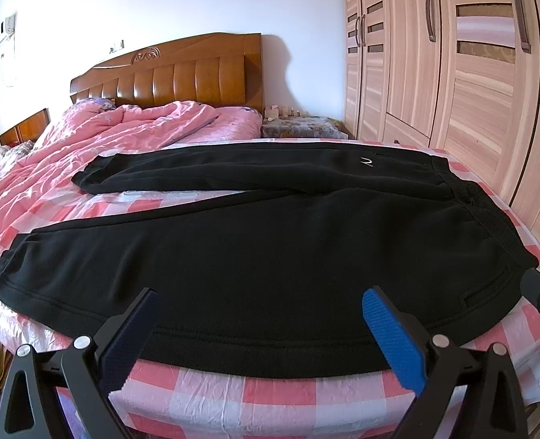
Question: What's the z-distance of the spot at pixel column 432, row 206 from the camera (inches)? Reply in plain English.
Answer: Relative to the camera, the spot at pixel column 432, row 206 sits at a depth of 12.8 inches.

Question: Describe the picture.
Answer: A dark garment is spread out on a bed with a checked sheet, with a wooden headboard and wardrobe behind it and gripper fingers in the foreground.

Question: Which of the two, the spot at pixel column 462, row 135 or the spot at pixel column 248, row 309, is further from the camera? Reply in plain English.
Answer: Looking at the spot at pixel column 462, row 135 and the spot at pixel column 248, row 309, the one further back is the spot at pixel column 462, row 135.

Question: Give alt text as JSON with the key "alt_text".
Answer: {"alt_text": "Clothing laid flat on a bed in a bedroom, seen between robot gripper fingers"}

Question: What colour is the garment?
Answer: The garment is black.

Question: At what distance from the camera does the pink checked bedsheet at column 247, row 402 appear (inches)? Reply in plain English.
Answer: Along the camera's viewing axis, the pink checked bedsheet at column 247, row 402 is 6.0 inches out.

